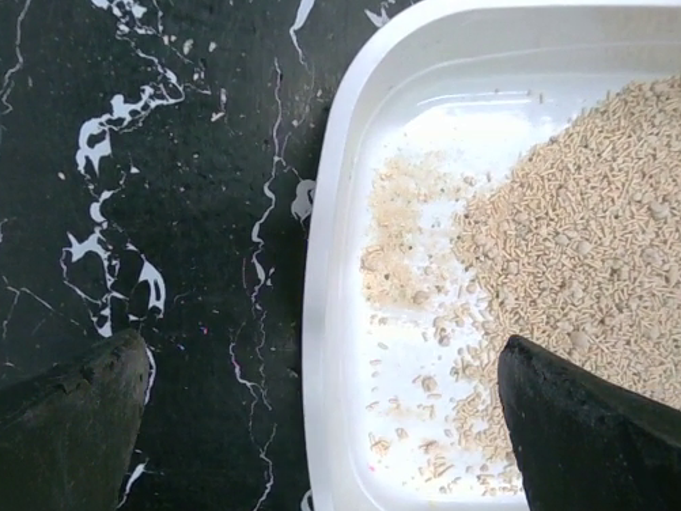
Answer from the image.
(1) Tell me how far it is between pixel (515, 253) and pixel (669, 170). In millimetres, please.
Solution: Approx. 88 millimetres.
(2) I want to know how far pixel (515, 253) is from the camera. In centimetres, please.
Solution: Approx. 30.6 centimetres.
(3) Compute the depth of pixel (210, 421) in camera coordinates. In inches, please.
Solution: Approx. 12.2 inches.
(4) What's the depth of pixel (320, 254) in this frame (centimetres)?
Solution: Approx. 22.2 centimetres.
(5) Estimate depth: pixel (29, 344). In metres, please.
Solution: Approx. 0.296 metres.
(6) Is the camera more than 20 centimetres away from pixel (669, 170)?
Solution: Yes.
